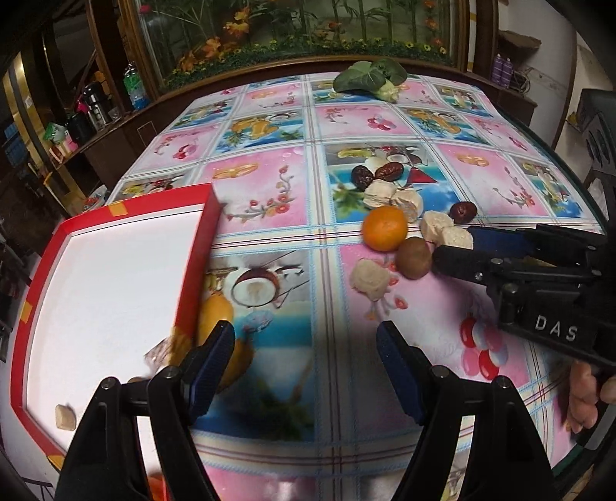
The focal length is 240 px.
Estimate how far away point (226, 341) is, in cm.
10.3
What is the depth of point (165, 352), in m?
0.103
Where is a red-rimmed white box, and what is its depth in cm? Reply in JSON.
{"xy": [118, 279], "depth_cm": 16.3}
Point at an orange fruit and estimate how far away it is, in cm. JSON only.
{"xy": [384, 227], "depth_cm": 14.6}
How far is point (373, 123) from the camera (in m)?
0.283
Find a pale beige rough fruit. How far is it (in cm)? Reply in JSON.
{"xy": [369, 279], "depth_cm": 13.5}
